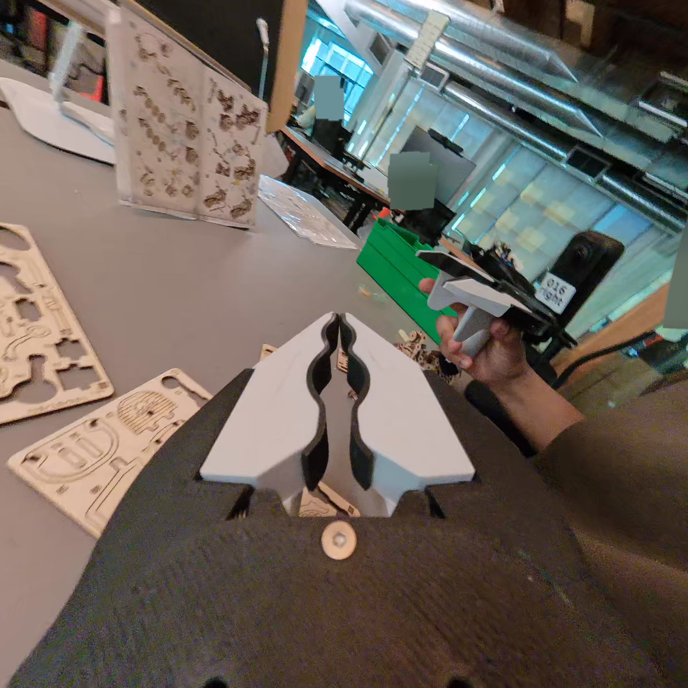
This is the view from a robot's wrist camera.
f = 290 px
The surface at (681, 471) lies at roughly 0.183 m from the camera.
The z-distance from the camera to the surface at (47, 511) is 0.123 m.
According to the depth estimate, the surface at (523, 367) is 0.323 m from the camera.
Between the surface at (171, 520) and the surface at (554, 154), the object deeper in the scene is the surface at (554, 154).
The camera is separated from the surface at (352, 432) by 0.076 m.
